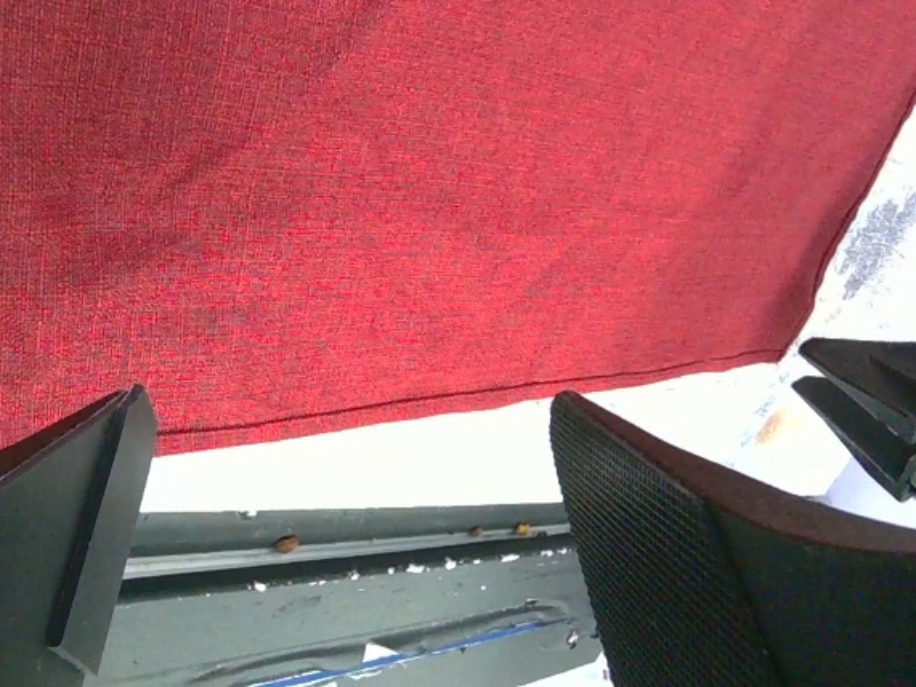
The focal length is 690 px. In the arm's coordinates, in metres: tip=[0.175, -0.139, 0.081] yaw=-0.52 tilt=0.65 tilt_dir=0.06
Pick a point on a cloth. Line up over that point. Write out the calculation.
Cloth: at (336, 174)
Spot straight below the gripper: (218, 267)
Offset right in the image ≈ 0.040 m
Offset up in the image ≈ 0.021 m
Image right, in the arm's axes = (cos(yaw), sin(yaw)) = (cos(-0.52), sin(-0.52)) = (0.868, -0.497)
Image up, in the arm's axes = (-sin(yaw), cos(yaw)) = (0.497, 0.868)
Move = offset right × image right + offset up × image up = 0.040 × (0.868, -0.497) + 0.021 × (0.497, 0.868) = (0.045, -0.002) m
Target = tip + move = (0.175, -0.139) + (0.045, -0.002) = (0.220, -0.141) m
Distance to move = √(0.045² + (-0.002)²) = 0.045 m
Lined up before the move (within 0.02 m)? 0.045 ≥ 0.02, so no
